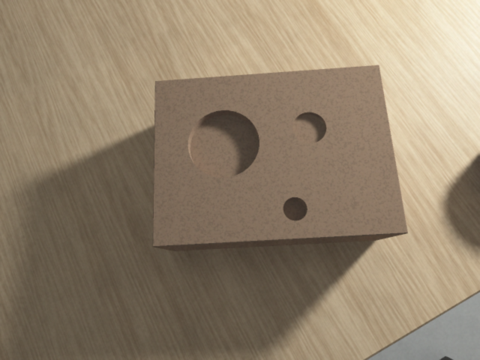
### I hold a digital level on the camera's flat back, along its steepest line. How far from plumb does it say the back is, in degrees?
About 75 degrees

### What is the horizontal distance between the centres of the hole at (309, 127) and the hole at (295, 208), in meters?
About 0.057 meters

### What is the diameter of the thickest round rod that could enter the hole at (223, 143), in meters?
About 0.049 meters

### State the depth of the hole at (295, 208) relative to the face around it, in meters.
About 0.009 meters

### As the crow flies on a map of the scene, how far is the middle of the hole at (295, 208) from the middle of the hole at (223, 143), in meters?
About 0.066 meters

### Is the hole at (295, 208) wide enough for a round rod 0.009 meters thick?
Yes

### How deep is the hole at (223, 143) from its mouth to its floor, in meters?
About 0.008 meters

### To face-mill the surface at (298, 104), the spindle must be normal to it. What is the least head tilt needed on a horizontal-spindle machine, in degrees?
About 90 degrees

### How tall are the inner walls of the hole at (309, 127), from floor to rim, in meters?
About 0.004 meters

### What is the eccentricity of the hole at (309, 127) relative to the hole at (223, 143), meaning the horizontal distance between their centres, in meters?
About 0.060 meters

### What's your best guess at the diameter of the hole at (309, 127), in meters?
About 0.023 meters

